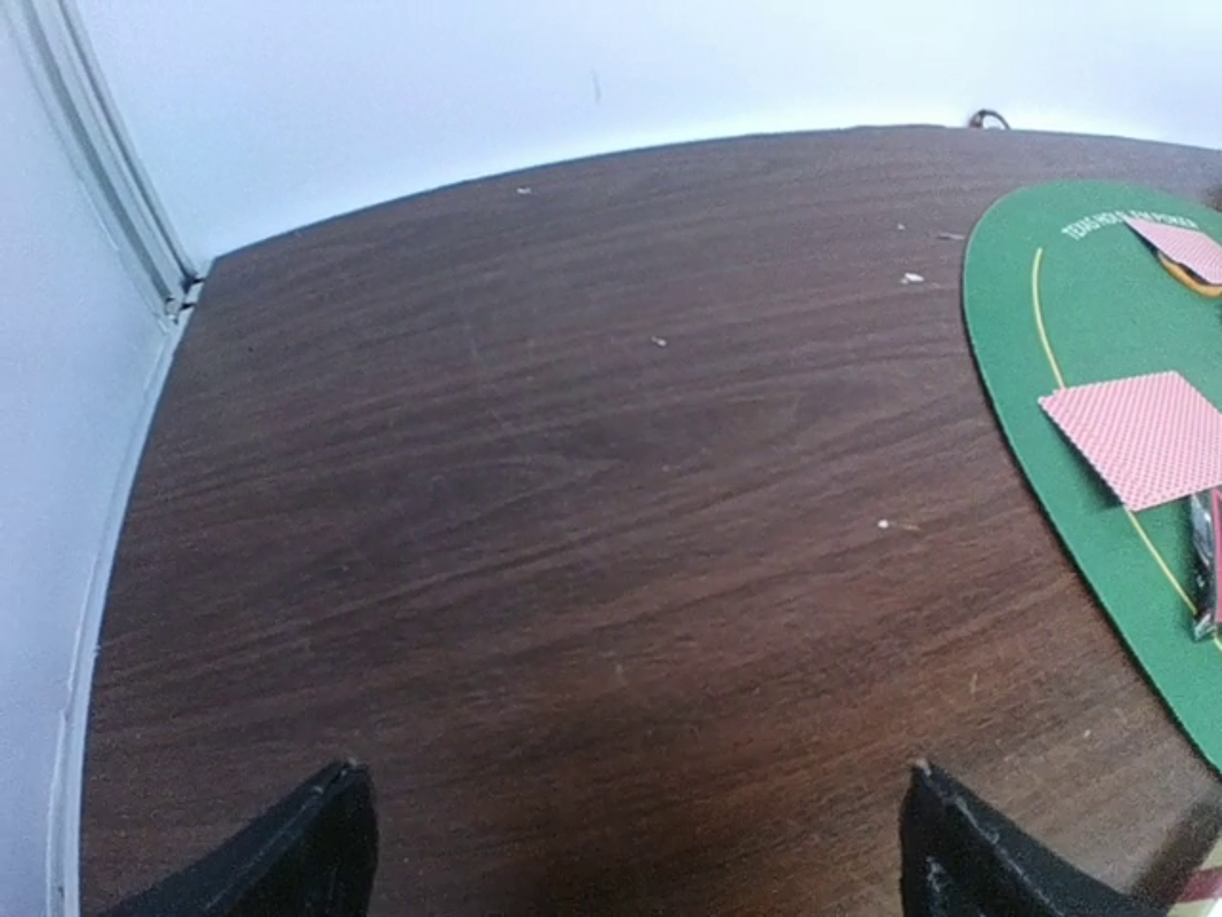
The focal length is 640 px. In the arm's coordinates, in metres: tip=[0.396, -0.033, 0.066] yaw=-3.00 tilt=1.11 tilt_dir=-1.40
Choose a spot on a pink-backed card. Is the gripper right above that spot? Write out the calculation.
Pink-backed card: pixel (1148, 430)
Where the gripper would land: (648, 847)
Error right in the picture ≈ 0.198 m
Error up in the picture ≈ 0.120 m
Picture right, in the arm's axes = (cos(yaw), sin(yaw)) = (cos(-3.00), sin(-3.00)) = (-0.990, -0.141)
Picture up, in the arm's axes = (-sin(yaw), cos(yaw)) = (0.141, -0.990)
Move = error right · picture right + error up · picture up = 0.198 · (-0.990, -0.141) + 0.120 · (0.141, -0.990) = (-0.179, -0.147) m
Target = tip + move = (0.396, -0.033) + (-0.179, -0.147) = (0.217, -0.180) m
Distance to move = √((-0.179)² + (-0.147)²) = 0.232 m
Lined up (within 0.02 m)? 0.232 ≥ 0.02, so no
